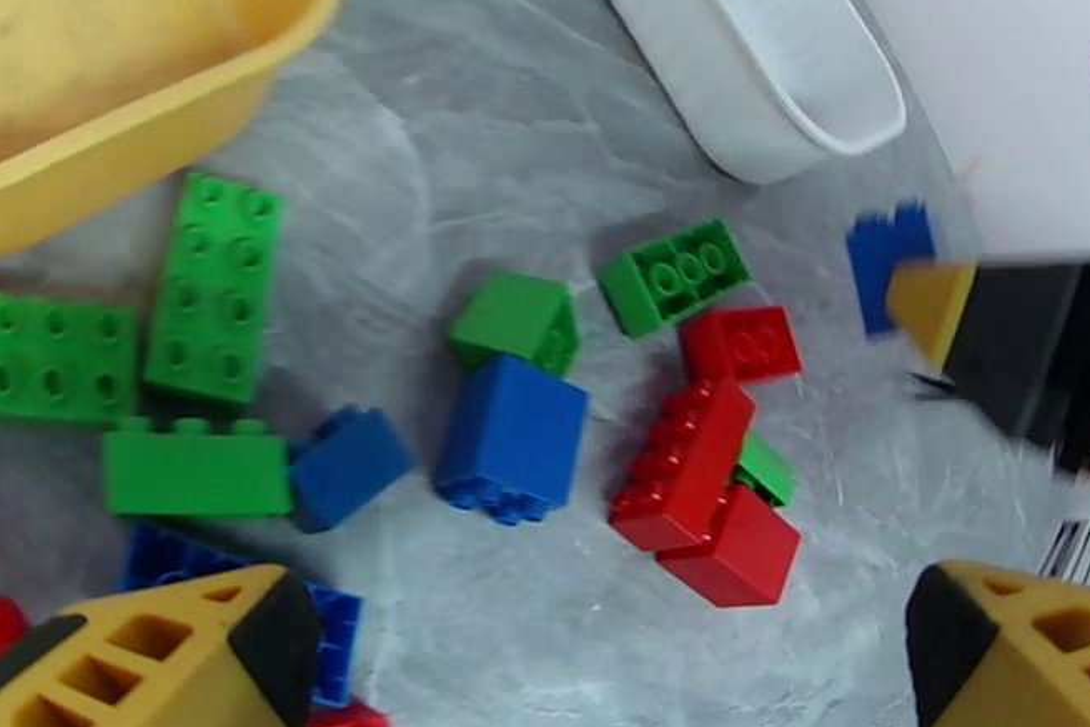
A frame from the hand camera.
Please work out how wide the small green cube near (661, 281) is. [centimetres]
Just about 3.3 centimetres.
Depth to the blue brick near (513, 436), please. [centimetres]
Estimated at 19.5 centimetres.
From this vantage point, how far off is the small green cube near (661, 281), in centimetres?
27.9 centimetres or so.
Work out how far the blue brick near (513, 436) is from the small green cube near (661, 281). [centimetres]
Estimated: 10.5 centimetres.
